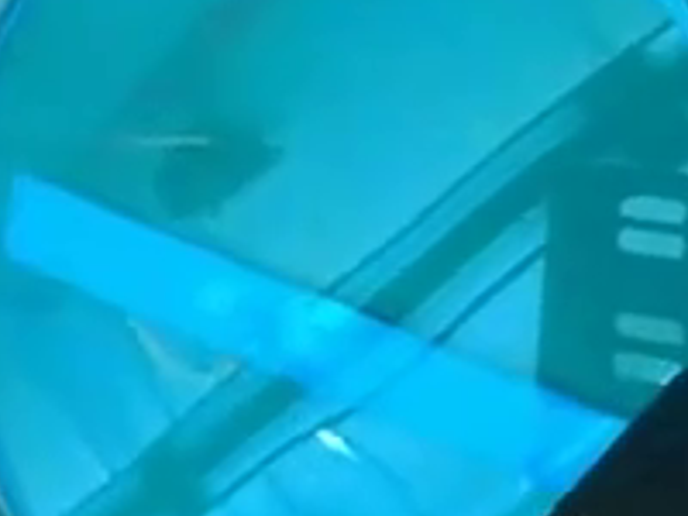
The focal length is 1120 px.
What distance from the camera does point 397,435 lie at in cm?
14.6

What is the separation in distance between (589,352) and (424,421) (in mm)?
25

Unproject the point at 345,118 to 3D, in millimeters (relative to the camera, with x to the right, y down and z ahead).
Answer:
(1, -17, 142)

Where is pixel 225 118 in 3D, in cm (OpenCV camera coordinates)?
(-1.4, -1.8, 15.1)

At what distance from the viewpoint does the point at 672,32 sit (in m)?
0.12

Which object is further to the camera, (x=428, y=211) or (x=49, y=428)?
(x=49, y=428)

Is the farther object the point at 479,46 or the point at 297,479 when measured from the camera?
the point at 297,479

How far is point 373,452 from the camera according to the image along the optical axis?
14.8cm

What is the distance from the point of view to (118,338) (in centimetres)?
16.5

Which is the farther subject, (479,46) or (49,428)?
(49,428)

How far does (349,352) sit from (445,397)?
0.01 meters

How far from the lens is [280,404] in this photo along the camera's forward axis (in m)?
0.15

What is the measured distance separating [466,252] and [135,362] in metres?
0.05

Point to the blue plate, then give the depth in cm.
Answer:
(342, 166), 14.3 cm

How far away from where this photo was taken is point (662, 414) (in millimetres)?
89

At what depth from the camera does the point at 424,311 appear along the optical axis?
14.1cm

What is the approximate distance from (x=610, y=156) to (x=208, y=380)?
0.212 ft

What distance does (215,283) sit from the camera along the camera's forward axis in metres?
0.16
